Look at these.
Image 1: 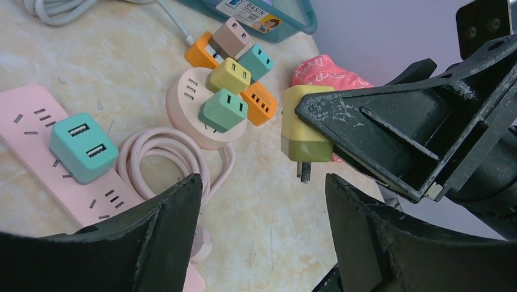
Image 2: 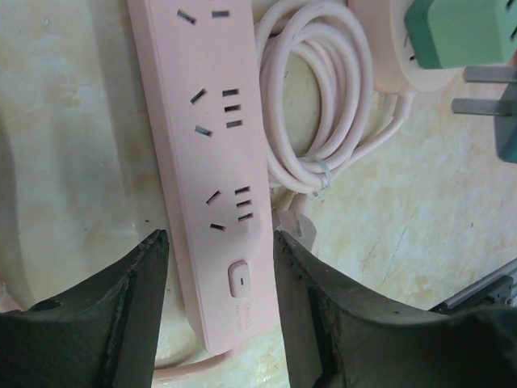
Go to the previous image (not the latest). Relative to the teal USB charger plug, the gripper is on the right.
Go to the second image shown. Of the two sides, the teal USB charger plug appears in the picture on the right.
